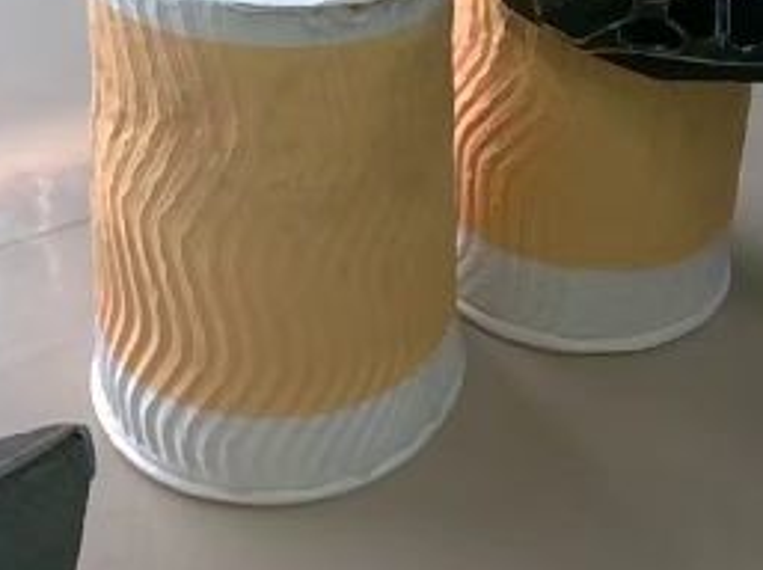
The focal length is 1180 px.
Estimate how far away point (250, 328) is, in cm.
18.7
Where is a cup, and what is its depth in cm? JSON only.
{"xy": [271, 87], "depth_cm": 16.9}
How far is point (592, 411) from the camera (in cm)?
22.2
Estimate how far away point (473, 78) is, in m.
0.220
